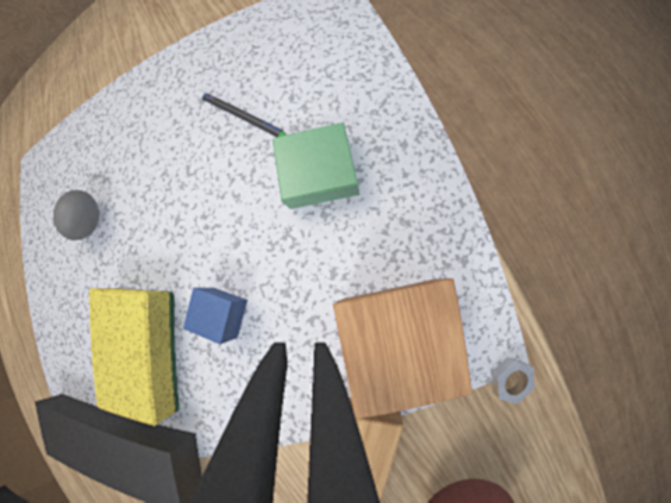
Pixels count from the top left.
Measured from the camera, the block at (315,166) is 18.9 cm away.
The camera is separated from the sponge at (134,352) by 18.2 cm.
The z-distance from the camera to the cube at (214,315) is 18.5 cm.
From the ball at (76,214) to the pen at (241,113) it is 15.1 cm.
Given the surface at (375,250) and the surface at (397,337), the farther one from the lens is the surface at (375,250).
The camera is separated from the pen at (241,113) by 21.8 cm.
From the viewpoint of this photo, the surface at (569,112) is 91.9 cm away.
